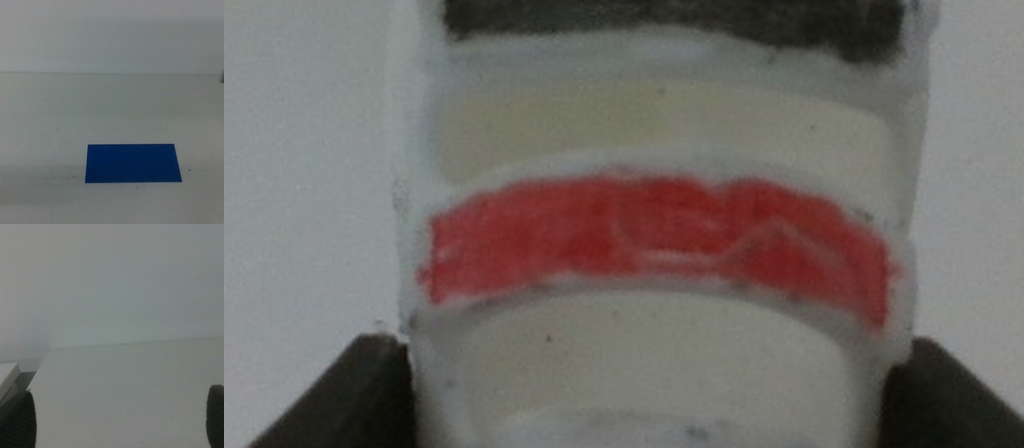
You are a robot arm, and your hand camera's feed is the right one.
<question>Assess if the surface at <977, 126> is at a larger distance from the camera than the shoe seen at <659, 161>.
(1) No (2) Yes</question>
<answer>2</answer>
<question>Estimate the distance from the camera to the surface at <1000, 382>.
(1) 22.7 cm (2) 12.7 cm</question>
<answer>1</answer>
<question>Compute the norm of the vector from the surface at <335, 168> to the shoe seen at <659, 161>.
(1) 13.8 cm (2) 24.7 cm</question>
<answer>1</answer>
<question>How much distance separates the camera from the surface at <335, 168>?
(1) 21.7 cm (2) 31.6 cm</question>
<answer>1</answer>
